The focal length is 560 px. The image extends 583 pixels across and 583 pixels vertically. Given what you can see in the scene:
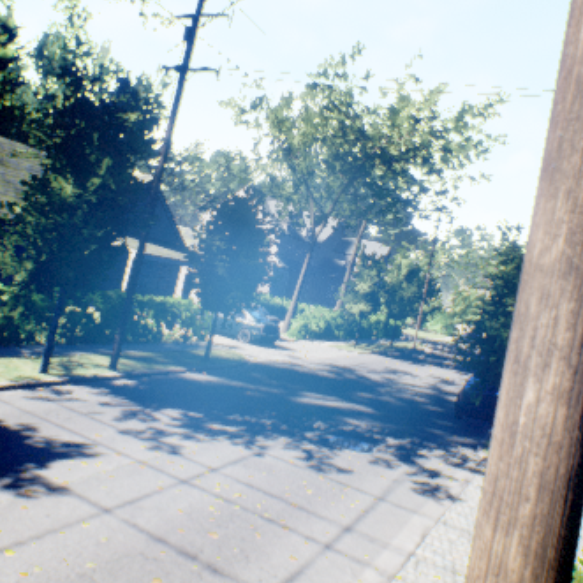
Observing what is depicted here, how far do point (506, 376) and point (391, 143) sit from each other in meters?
33.7

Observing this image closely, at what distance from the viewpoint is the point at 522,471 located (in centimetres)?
128

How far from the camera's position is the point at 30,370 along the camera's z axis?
14355 mm

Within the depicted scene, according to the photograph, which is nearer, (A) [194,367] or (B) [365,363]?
(A) [194,367]

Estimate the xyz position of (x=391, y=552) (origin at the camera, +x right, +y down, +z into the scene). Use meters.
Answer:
(1.52, 3.87, 9.02)

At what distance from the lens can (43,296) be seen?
16.9m

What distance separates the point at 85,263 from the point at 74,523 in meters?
7.08

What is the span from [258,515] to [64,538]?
2.97 meters

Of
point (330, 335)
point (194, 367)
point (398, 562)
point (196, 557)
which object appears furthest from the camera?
point (330, 335)

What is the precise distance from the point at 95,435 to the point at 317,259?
2366 inches

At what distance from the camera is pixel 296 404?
1753 cm

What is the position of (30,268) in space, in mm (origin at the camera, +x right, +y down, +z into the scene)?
(-6163, -601, 13451)

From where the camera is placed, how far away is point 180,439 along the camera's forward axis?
12.1 metres

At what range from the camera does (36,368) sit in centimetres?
1462

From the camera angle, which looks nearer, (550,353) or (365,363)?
(550,353)

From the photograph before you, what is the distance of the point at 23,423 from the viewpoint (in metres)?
11.0

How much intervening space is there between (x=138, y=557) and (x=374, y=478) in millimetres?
6107

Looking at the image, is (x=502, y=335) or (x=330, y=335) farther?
(x=330, y=335)

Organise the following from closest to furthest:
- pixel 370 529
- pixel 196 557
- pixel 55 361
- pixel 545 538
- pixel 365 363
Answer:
pixel 545 538 → pixel 196 557 → pixel 370 529 → pixel 55 361 → pixel 365 363

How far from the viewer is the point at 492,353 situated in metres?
16.5

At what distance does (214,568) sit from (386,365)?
24.9m

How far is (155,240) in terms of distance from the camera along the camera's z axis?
1383 inches

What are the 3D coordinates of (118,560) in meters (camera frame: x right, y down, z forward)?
(-2.06, 3.17, 7.20)
